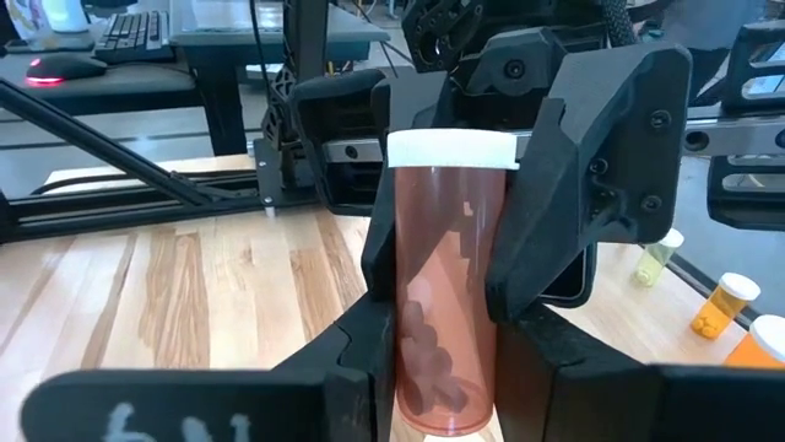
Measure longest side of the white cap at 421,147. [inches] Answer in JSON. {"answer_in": 1.0}
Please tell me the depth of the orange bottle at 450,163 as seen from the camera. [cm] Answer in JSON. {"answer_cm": 7.8}
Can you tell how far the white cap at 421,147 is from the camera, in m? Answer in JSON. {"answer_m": 0.079}
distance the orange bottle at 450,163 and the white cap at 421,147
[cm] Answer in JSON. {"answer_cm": 0.7}
